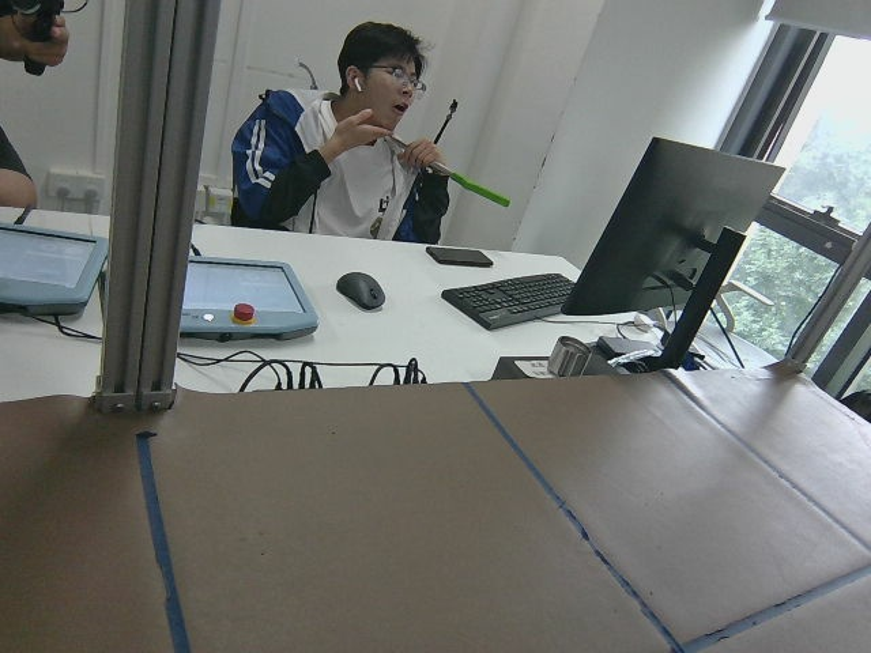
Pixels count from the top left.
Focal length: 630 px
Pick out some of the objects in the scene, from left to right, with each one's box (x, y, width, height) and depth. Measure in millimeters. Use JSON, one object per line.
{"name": "black computer mouse", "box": [336, 272, 49, 38], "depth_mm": 946}
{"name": "black smartphone", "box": [426, 246, 67, 21], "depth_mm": 1115}
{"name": "black keyboard", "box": [441, 273, 133, 56], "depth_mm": 1045}
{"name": "silver metal cup", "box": [547, 336, 45, 41], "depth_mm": 847}
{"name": "black computer monitor", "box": [562, 137, 222, 232], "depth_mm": 949}

